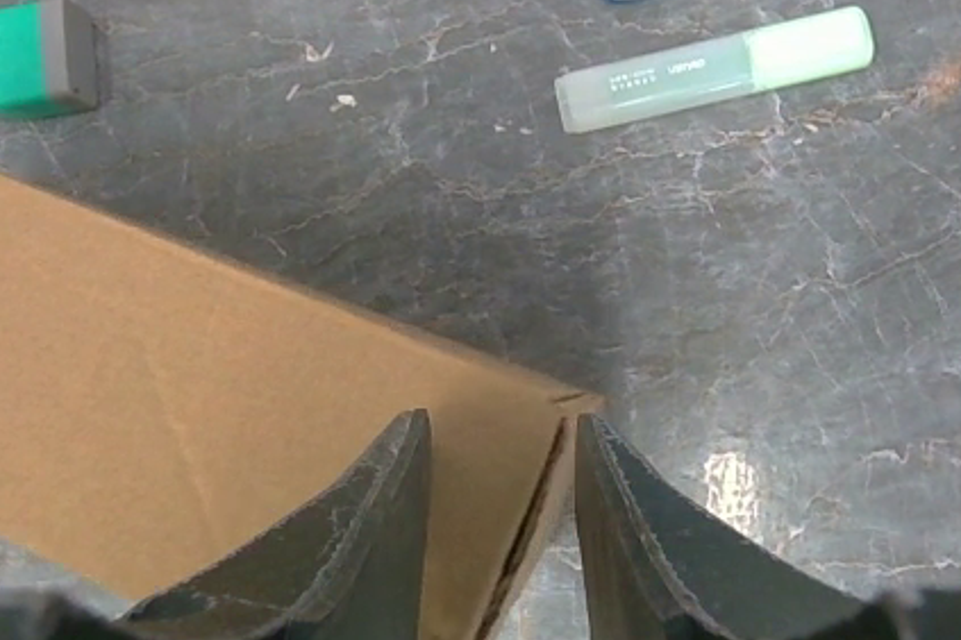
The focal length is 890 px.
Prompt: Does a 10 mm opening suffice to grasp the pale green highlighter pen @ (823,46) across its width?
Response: Nope.

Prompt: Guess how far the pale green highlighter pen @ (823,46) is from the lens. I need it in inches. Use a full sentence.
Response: The pale green highlighter pen @ (823,46) sits 12.7 in from the camera.

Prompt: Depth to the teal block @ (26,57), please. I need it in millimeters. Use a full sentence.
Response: From where the picture was taken, the teal block @ (26,57) is about 357 mm away.

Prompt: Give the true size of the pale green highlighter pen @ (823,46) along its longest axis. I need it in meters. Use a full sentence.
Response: Based on the photo, the length of the pale green highlighter pen @ (823,46) is estimated at 0.116 m.

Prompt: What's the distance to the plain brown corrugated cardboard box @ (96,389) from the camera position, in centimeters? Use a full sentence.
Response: The z-distance from the camera to the plain brown corrugated cardboard box @ (96,389) is 18.0 cm.

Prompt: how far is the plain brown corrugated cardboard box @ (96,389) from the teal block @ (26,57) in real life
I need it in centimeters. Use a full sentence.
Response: The Euclidean distance from the teal block @ (26,57) to the plain brown corrugated cardboard box @ (96,389) measures 24.1 cm.

